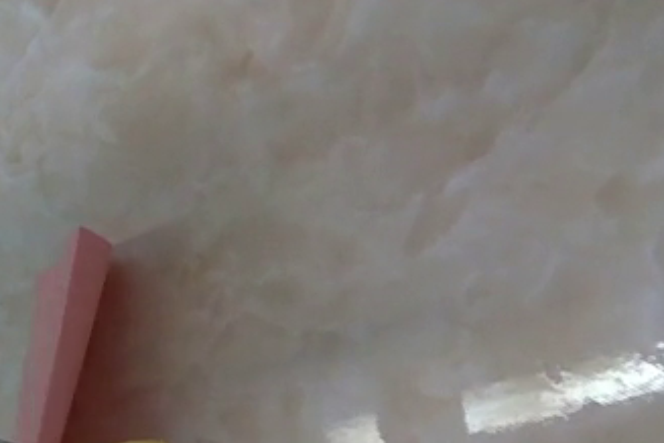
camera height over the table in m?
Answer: Approximately 0.241 m.
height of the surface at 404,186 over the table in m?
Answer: Approximately 0.000 m.
